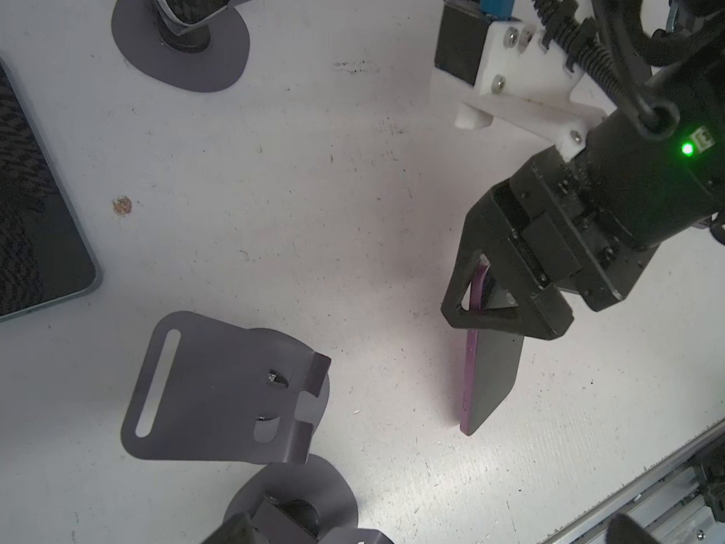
what is distance of the spot at pixel (469, 218) to the camera
[inches]
Roughly 6.7 inches.
Depth to the spot at pixel (158, 509), please. [inches]
Roughly 9.2 inches.
What is the depth value of the spot at pixel (40, 113)? [inches]
Roughly 11.2 inches.
Which of the spot at pixel (89, 37) or the spot at pixel (456, 119) is the shorter distance from the camera?
The spot at pixel (456, 119).
Estimate the true distance between the spot at pixel (469, 218) and the spot at pixel (52, 441). [inches]
Roughly 10.3 inches.
Distance from the spot at pixel (158, 509) to the spot at pixel (89, 37)? [inches]
Roughly 11.4 inches.
Tell me the distance from the camera to the spot at pixel (52, 441). [inches]
Roughly 9.3 inches.
At what distance from the camera does the spot at pixel (237, 418) appear? [inches]
Roughly 7.3 inches.
